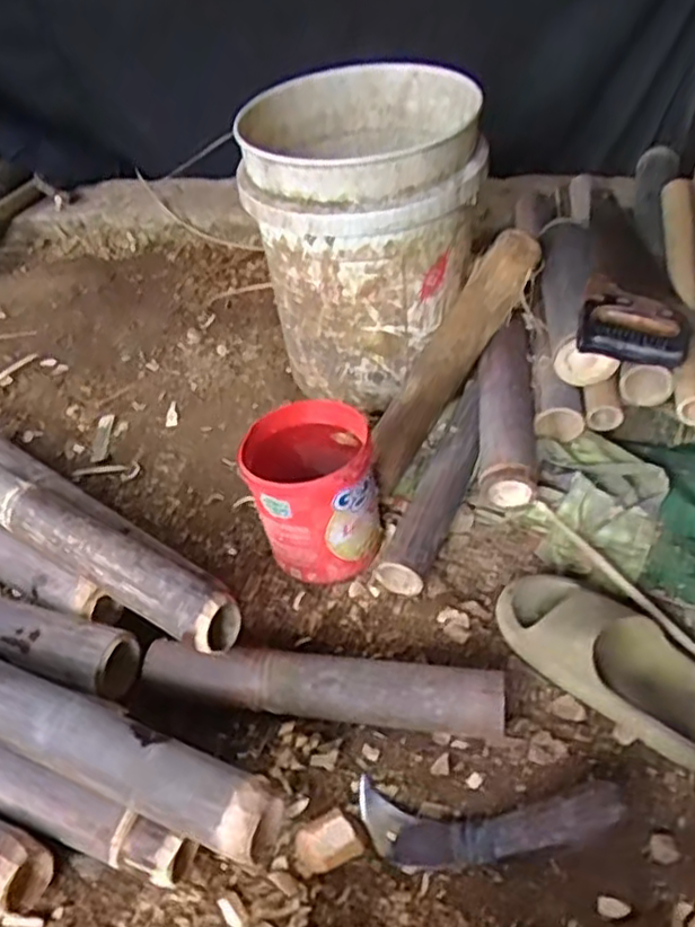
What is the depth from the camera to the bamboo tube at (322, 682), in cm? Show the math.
Edge pixels: (142, 671), (506, 707)
Actual size across the line of sight ≈ 35.4 cm
Size in the image = √((506 - 142)² + (707 - 671)²) = 366 px
Focal length ≈ 770 px
Depth = focal length · actual size / size in the image = 770 · 35.4 / 366 = 74.5 cm
